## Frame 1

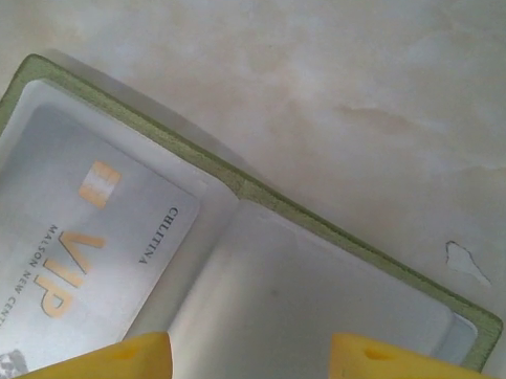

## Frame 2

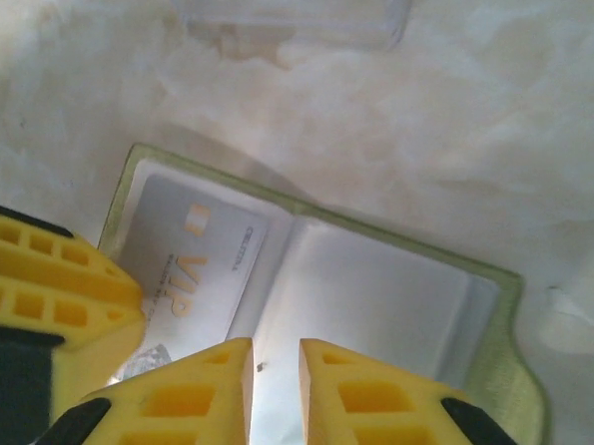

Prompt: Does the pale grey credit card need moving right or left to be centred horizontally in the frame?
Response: Right.

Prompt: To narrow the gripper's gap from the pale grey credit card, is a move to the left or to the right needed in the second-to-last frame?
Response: Left.

